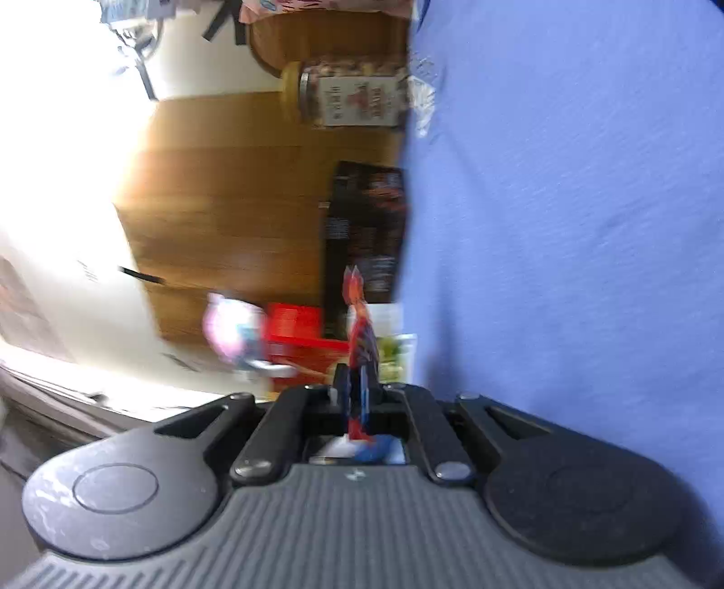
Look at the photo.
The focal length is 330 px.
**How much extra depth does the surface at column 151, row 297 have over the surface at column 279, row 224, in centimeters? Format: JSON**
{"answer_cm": 13.9}

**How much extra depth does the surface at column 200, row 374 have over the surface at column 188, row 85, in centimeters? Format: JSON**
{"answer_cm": 57.4}

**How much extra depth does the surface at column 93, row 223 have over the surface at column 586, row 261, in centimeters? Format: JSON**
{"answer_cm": 55.5}

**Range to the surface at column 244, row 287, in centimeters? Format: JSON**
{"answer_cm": 74.4}

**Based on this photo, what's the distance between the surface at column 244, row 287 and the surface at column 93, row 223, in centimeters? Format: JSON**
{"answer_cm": 41.7}

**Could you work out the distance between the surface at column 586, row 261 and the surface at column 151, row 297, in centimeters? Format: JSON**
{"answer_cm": 91.1}

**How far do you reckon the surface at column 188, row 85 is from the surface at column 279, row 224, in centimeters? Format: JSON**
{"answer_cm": 31.6}

